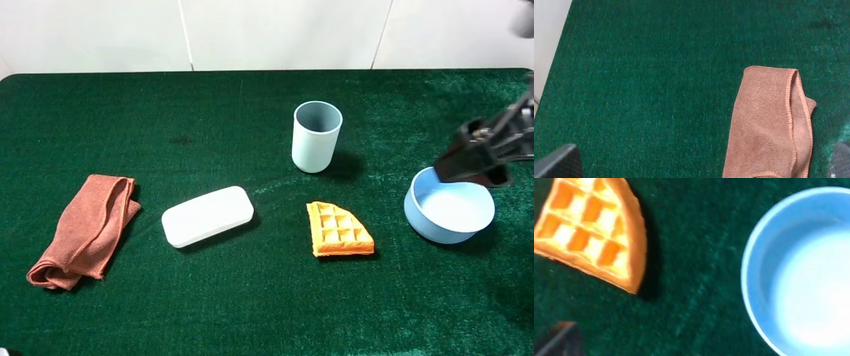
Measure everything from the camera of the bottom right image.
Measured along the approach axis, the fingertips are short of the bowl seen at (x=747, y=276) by 14 cm.
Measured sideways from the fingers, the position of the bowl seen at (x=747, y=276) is 1 cm right.
